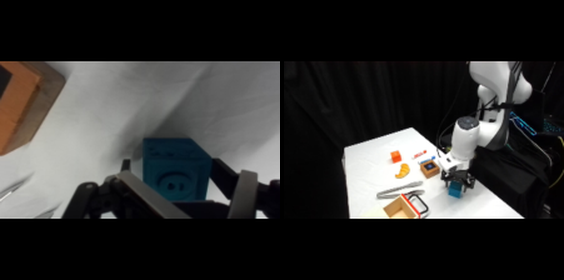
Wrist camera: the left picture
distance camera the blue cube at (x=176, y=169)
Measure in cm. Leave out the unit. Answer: 12.8
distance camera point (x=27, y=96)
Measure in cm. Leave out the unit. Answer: 11.9
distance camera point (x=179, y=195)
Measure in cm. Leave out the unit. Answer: 13.6
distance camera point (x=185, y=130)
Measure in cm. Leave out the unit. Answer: 16.9
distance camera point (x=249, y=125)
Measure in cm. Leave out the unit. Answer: 16.8
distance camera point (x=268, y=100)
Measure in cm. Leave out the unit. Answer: 16.0
